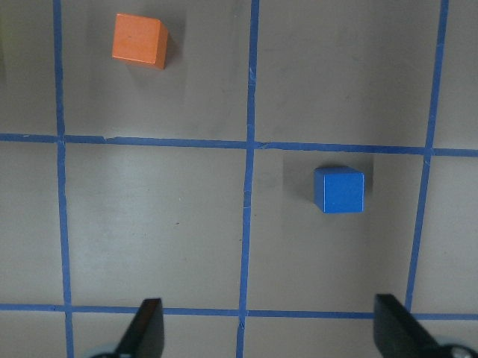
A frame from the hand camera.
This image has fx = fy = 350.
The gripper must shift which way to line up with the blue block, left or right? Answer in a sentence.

Relative to the end effector, the blue block falls on the right.

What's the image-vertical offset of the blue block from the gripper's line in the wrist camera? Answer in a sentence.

The TCP, moving up or down in the tool frame to center on the blue block, needs to go 0.018 m up.

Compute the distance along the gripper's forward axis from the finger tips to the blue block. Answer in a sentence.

Projected onto the approach axis, the distance from the fingertips to the blue block comes to 0.257 m.

